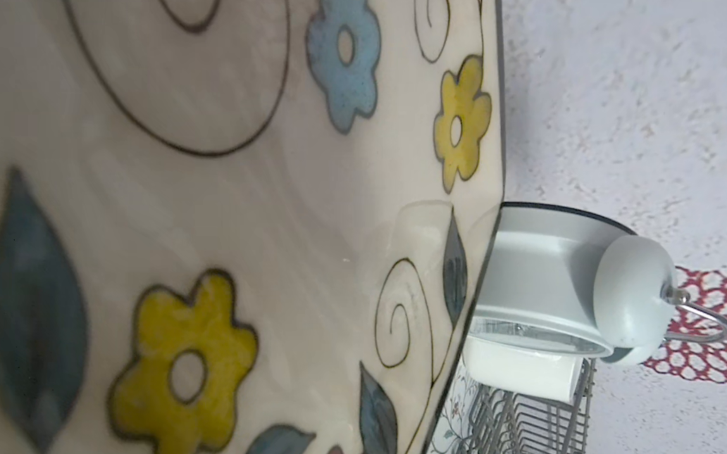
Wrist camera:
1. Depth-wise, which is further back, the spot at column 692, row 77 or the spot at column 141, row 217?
the spot at column 692, row 77
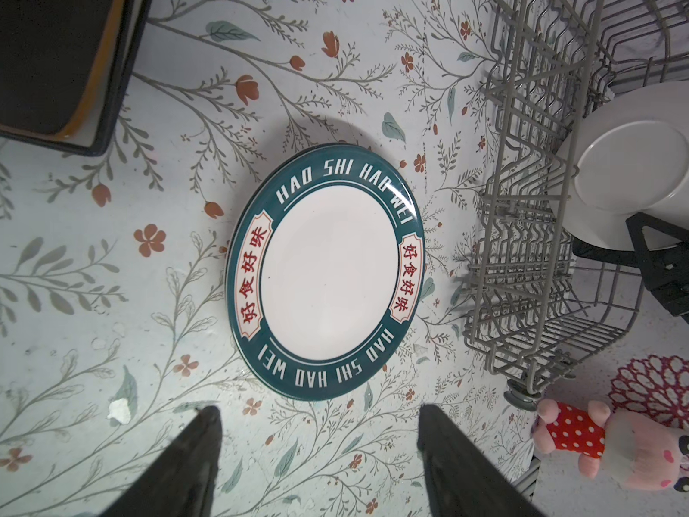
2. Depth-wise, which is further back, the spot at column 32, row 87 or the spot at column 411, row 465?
the spot at column 411, row 465
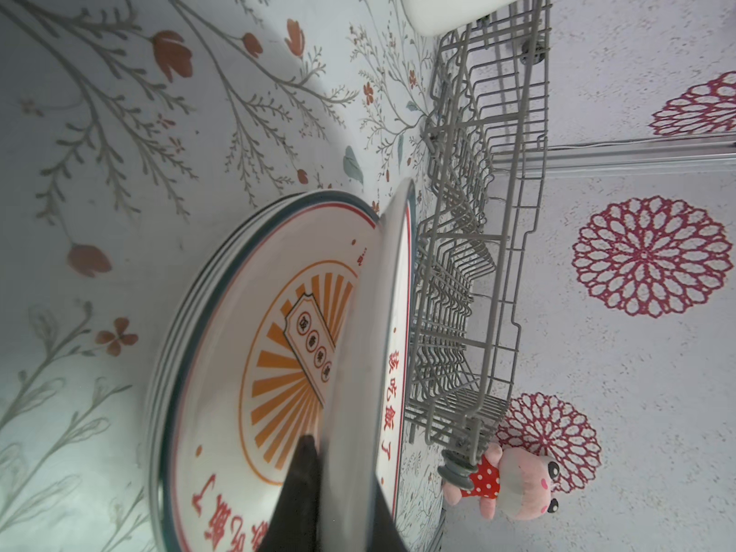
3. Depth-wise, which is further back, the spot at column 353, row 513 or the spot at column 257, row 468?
the spot at column 257, row 468
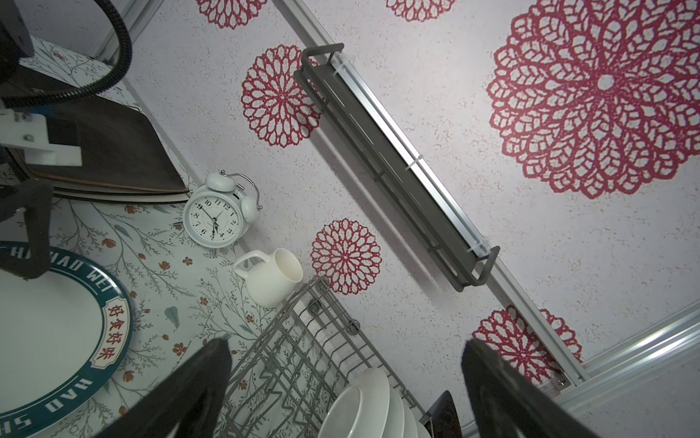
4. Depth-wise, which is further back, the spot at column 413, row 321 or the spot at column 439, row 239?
the spot at column 413, row 321
